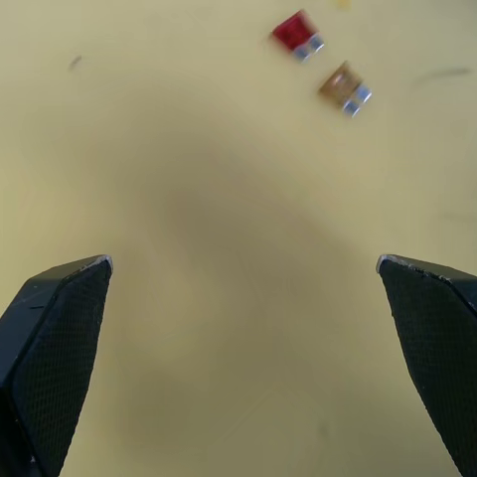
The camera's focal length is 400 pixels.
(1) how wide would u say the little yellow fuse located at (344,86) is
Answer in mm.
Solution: 19 mm
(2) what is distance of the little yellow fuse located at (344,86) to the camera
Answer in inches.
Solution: 6.8 in
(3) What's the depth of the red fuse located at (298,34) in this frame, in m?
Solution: 0.178 m
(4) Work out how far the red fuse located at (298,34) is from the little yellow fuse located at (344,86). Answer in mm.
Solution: 33 mm
